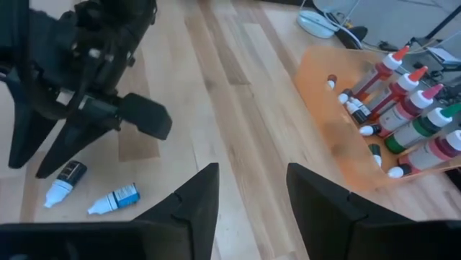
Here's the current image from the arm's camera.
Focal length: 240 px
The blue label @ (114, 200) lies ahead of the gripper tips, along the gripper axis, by 9.9 centimeters.
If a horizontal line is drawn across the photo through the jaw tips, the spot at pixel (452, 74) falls above it.
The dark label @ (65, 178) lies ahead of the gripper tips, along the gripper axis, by 10.5 centimeters.
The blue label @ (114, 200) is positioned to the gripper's left.
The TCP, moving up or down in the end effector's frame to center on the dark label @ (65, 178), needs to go 6.9 centimeters down.
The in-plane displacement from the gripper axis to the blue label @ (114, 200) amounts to 12.8 centimeters left and 9.1 centimeters down.
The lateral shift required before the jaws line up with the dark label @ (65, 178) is 17.7 centimeters left.
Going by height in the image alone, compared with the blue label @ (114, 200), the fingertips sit higher.
